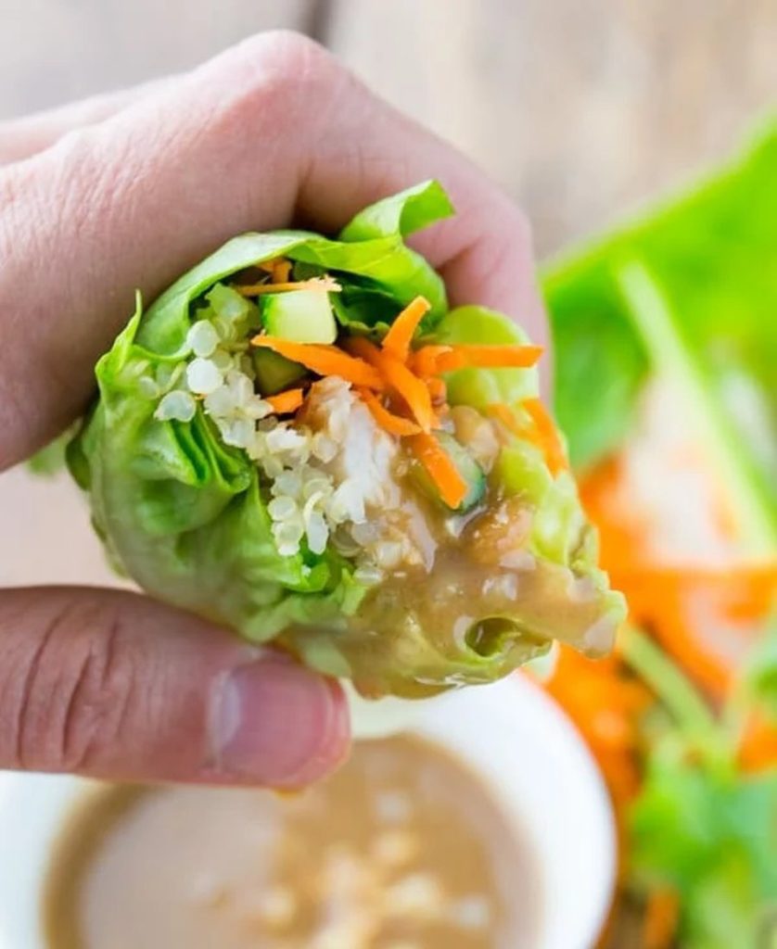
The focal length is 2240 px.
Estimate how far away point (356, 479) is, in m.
0.225
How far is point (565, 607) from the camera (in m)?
0.229
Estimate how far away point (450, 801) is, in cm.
31.2
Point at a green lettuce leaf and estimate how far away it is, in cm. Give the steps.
Pixel: (224, 493)
Endpoints: (118, 338), (600, 649)
Size in the image = sqrt((600 - 118)**2 + (649 - 338)**2) = 574 px
Real size ~ 5.9 cm
Depth = focal length * real size / size in the image = 2240 * 5.9 / 574 = 23.0 cm
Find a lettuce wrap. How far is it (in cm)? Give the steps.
Pixel: (345, 462)
Endpoints: (132, 318), (611, 640)
Size in the image = sqrt((611 - 132)**2 + (640 - 318)**2) = 577 px
Real size ~ 5.9 cm
Depth = focal length * real size / size in the image = 2240 * 5.9 / 577 = 22.9 cm
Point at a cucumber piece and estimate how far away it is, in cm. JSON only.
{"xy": [463, 469], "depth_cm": 22.9}
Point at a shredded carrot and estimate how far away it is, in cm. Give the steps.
Pixel: (324, 360)
Endpoints: (254, 337), (382, 381)
Size in the image = sqrt((382 - 254)**2 + (381 - 337)**2) = 135 px
Real size ~ 1.3 cm
Depth = focal length * real size / size in the image = 2240 * 1.3 / 135 = 21.6 cm
